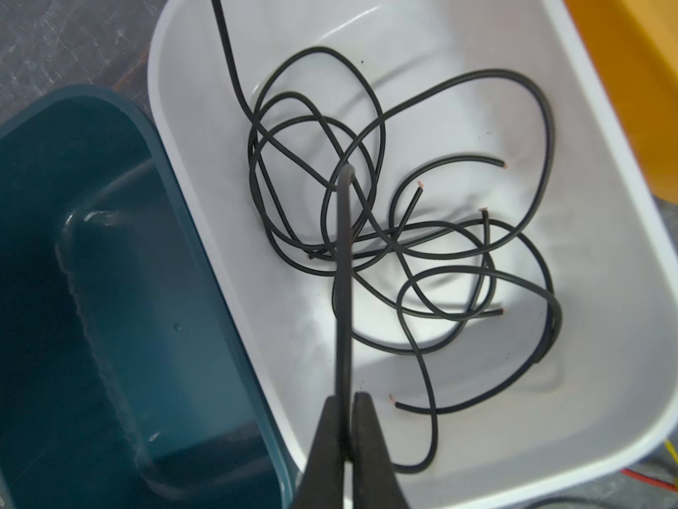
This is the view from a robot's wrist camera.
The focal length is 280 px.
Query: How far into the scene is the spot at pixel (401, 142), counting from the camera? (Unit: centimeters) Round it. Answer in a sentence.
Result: The z-distance from the camera to the spot at pixel (401, 142) is 17 centimeters.
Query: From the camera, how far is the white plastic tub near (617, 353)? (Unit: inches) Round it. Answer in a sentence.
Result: From where the picture was taken, the white plastic tub near (617, 353) is about 5 inches away.
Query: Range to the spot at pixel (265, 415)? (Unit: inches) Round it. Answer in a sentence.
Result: The z-distance from the camera to the spot at pixel (265, 415) is 5 inches.
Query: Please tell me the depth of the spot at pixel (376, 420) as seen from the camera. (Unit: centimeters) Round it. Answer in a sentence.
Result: Relative to the camera, the spot at pixel (376, 420) sits at a depth of 8 centimeters.
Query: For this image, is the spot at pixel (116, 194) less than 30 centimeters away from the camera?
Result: yes
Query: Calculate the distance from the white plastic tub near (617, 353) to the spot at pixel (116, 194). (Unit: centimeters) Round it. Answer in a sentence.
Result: The segment joining the white plastic tub near (617, 353) and the spot at pixel (116, 194) has a length of 30 centimeters.
